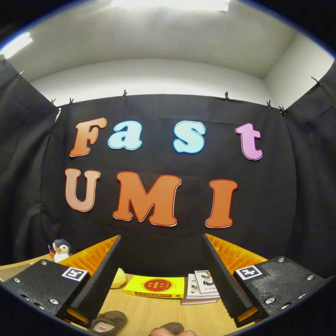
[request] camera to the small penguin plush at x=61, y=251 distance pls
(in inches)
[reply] Maybe 20.3 in.
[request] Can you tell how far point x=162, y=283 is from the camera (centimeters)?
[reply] It's 50.4 cm away.
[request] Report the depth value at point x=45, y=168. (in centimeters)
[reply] It's about 95.5 cm away.
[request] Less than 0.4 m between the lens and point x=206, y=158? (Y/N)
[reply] N
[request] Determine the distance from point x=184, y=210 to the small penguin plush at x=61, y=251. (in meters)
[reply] I get 0.709 m.
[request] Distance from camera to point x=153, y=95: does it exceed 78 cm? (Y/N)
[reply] Y
